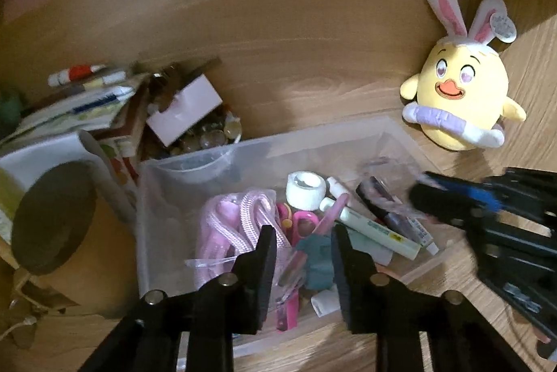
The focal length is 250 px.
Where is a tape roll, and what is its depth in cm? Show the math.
Position in the image: (307, 187)
Edge pixels: (286, 187), (325, 194)
Apparent span = sqrt((325 - 286)^2 + (194 - 187)^2) = 40 px
True span ≈ 3.9 cm
Depth = focal length * true span / apparent span = 250 * 3.9 / 40 = 24.4 cm
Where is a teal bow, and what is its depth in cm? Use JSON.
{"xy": [317, 256], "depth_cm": 17.5}
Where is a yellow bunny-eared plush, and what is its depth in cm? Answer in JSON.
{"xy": [462, 102], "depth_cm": 28.4}
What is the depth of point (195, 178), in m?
0.22
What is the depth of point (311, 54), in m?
0.30
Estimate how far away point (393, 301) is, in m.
0.06
